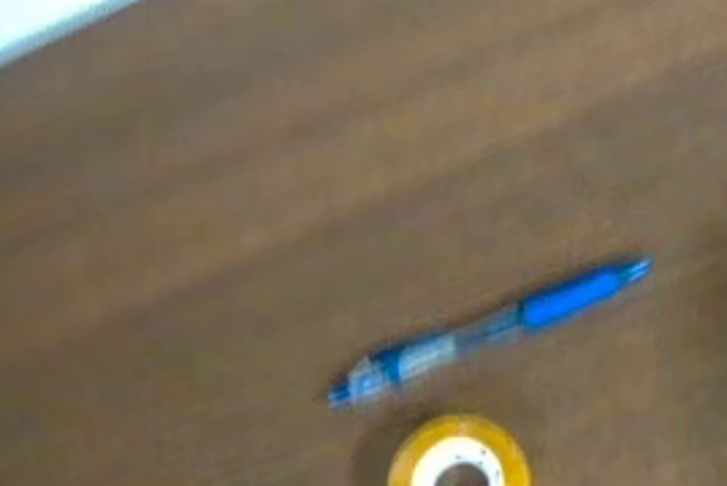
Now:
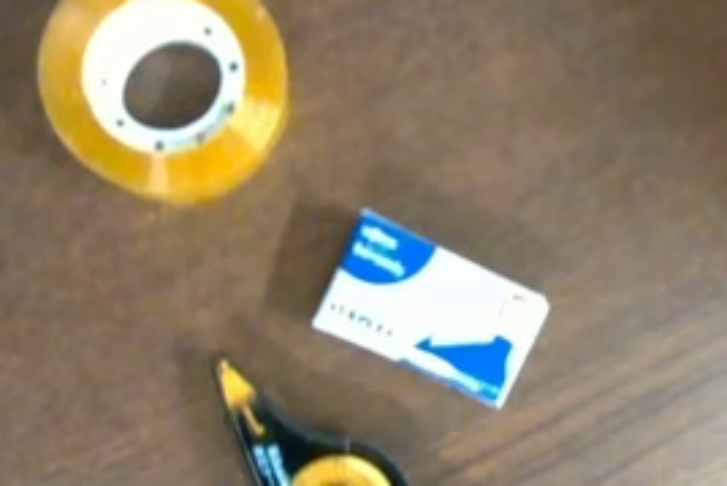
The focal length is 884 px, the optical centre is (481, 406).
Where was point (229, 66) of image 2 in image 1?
[494, 476]
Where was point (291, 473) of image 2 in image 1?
out of view
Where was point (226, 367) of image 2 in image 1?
out of view
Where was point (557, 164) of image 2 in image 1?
out of view
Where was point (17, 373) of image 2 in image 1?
out of view
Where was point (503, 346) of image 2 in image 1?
out of view
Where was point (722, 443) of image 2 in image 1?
out of view
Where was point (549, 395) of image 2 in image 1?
out of view
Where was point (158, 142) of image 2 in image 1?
out of view
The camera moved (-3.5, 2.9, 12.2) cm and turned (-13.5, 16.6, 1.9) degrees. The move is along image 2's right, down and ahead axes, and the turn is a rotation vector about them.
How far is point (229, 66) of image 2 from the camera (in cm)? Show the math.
In image 1: (494, 476)
Lens distortion: small
Corrected for the turn = (494, 476) rotated by (13.5, -16.6, -1.9) degrees = (228, 268)
Disparity in y = 268 − 66 = 202 px
Pixels from centre = 268 − 406 = -138 px
Depth = (focal length × move down − pixels from centre × move ahead) / disparity = (884 × 2.9 − (-138) × 12.2) / 202 = (2563.6 − (-1683.6)) / 202 = 4247.2 / 202 = 21.0 cm
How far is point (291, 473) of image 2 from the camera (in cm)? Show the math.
In image 1: out of view, so can't triangulate
Depth ≈ 22.2 cm
